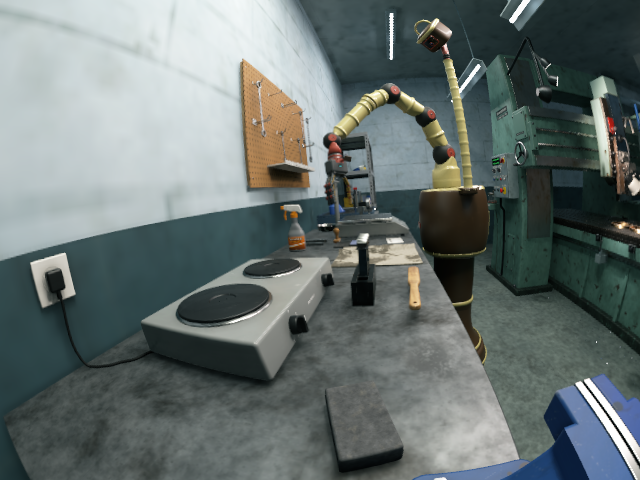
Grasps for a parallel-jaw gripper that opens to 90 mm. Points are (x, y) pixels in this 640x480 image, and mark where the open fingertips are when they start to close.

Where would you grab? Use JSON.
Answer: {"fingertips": [[321, 434], [395, 419]]}

